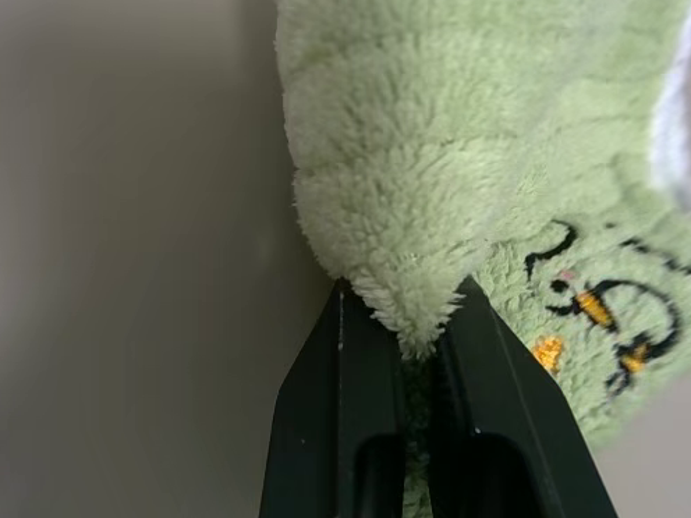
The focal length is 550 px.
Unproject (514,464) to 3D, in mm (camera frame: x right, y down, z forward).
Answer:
(19, 23, 62)

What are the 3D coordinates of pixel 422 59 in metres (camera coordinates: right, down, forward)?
(0.010, -0.025, 0.067)

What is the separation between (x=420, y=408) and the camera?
7.2cm

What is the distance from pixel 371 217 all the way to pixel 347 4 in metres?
0.027

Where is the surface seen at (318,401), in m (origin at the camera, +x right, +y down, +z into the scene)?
(-0.003, 0.017, 0.065)

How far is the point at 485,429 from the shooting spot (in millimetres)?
62

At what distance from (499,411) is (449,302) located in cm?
1.4

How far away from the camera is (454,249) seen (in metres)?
0.070

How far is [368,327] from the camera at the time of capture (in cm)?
6.9

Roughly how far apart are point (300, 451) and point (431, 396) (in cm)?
1.9

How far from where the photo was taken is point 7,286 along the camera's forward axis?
0.087 meters

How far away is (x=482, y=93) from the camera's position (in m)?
0.071

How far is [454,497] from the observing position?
0.219 feet

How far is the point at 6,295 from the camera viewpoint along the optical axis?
0.086 m

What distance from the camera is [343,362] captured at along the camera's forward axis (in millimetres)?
66

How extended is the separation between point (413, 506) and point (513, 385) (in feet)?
0.075
